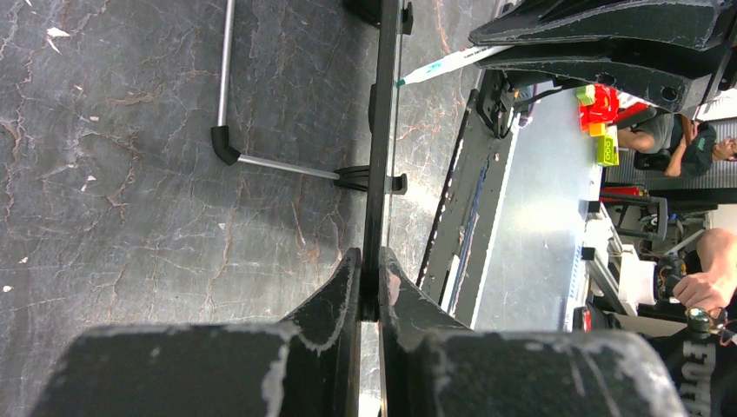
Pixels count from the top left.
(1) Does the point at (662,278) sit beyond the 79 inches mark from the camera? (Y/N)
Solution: N.
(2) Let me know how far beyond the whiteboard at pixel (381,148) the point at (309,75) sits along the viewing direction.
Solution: 6.9 inches.
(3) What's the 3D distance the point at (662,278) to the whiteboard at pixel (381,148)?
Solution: 44.3 inches.
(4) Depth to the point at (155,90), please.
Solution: 8.5 inches.
